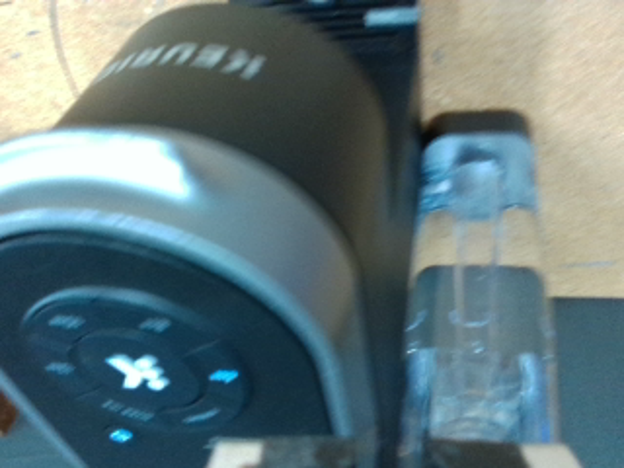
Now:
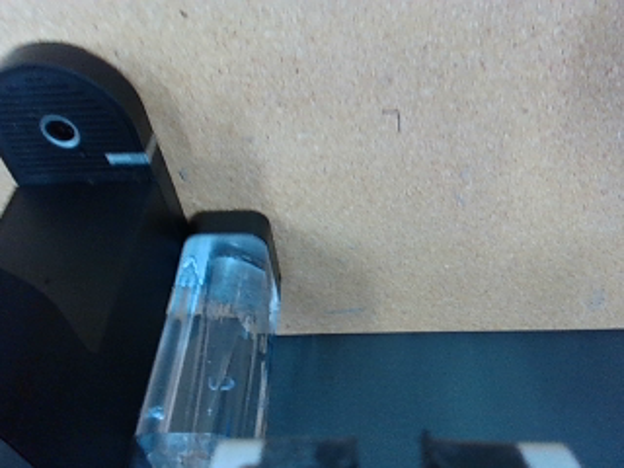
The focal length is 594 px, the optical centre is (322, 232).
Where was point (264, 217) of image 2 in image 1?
[527, 118]
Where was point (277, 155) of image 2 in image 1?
[573, 21]
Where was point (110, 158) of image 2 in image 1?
[368, 18]
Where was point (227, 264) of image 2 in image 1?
[486, 171]
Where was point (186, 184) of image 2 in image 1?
[437, 70]
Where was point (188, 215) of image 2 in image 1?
[426, 118]
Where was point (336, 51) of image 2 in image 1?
out of view
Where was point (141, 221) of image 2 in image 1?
[410, 89]
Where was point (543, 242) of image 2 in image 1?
out of view
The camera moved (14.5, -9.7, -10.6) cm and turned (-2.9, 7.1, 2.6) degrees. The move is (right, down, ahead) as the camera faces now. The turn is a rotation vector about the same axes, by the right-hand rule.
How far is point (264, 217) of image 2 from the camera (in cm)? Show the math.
Same point in image 1: (527, 118)
Lens distortion: small
Without the rotation = (527, 118) rotated by (2.9, -7.1, -2.6) degrees = (444, 83)
Disparity in x = 444 - 264 = 180 px
Pixels from centre = 444 - 322 = 122 px
Depth = (focal length * move right - pixels from centre * move ahead) / disparity = (594 * 14.5 - 122 * (-10.6)) / 180 = (8613 - (-1293.2)) / 180 = 9906.2 / 180 = 55.0 cm
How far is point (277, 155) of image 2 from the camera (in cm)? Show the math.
Same point in image 1: (573, 21)
Lens distortion: small
Without the rotation = (573, 21) rotated by (2.9, -7.1, -2.6) degrees = (484, -13)
Disparity in x = 484 - 277 = 207 px
Pixels from centre = 484 - 322 = 162 px
Depth = (focal length * move right - pixels from centre * move ahead) / disparity = (594 * 14.5 - 162 * (-10.6)) / 207 = (8613 - (-1717.2)) / 207 = 10330.2 / 207 = 49.9 cm
